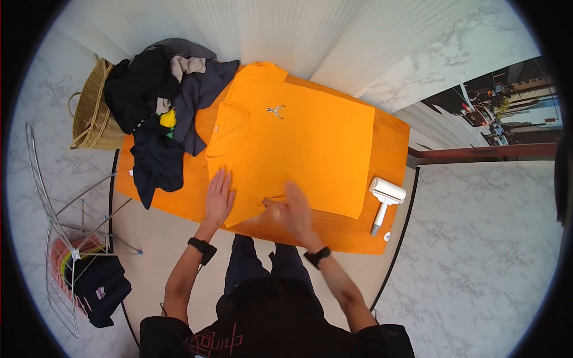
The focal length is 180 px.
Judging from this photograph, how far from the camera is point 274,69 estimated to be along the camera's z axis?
0.581 m

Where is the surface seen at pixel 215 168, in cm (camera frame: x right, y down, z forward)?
(-24.2, -3.7, 56.9)

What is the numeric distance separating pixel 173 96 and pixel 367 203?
30.05 inches

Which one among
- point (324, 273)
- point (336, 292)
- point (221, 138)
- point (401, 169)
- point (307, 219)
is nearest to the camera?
point (336, 292)

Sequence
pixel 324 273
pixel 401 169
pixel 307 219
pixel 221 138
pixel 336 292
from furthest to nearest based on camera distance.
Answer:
pixel 401 169, pixel 221 138, pixel 307 219, pixel 324 273, pixel 336 292

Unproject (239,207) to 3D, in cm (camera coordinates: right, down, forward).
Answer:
(-16.1, 9.2, 58.2)

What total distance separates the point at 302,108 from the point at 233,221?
1.487ft

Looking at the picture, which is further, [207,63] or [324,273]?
[207,63]

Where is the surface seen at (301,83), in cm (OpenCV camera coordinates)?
(4.6, -34.9, 60.5)

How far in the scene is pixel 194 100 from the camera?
525mm

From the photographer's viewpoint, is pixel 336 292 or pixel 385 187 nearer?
pixel 336 292

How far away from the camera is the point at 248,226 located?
60.8 centimetres

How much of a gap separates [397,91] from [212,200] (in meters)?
0.731

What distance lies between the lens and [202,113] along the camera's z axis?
56.7 cm

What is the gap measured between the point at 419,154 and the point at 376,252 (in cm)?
111.8

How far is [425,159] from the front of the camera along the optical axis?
4.302 feet

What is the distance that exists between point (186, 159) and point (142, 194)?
21.4cm

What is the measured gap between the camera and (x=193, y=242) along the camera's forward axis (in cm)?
43.6

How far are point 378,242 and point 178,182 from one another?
2.622 feet

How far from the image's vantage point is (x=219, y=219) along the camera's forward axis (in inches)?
20.15

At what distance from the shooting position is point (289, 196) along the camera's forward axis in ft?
1.699

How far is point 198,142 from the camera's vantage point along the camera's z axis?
558 millimetres

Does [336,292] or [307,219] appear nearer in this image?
[336,292]
